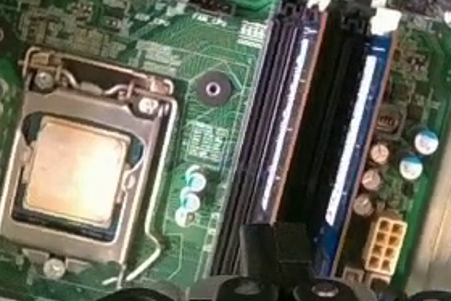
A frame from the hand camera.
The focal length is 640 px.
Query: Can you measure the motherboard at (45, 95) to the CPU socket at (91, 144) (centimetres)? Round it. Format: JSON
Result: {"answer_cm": 2}
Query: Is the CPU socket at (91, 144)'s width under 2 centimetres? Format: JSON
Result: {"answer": false}
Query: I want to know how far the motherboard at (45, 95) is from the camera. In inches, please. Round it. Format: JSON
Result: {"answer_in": 8}
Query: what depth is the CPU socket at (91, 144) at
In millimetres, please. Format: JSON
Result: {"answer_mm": 211}
